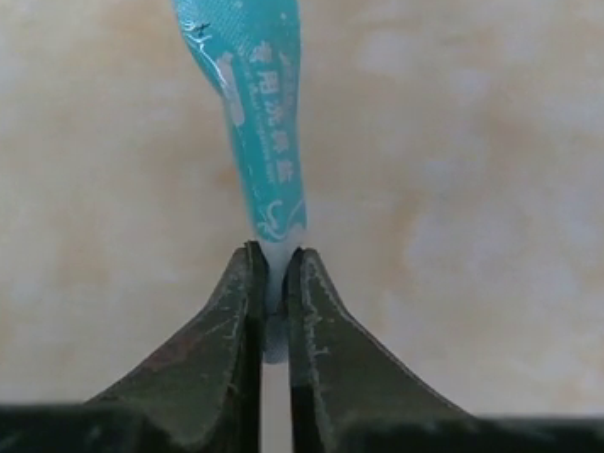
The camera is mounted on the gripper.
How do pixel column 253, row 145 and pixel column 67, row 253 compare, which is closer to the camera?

Pixel column 253, row 145.

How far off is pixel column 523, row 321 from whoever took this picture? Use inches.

9.4 inches.

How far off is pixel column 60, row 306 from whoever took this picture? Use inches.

7.9 inches.

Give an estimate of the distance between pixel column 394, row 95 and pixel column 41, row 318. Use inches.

4.6 inches.

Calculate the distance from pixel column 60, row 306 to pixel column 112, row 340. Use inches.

0.7 inches.

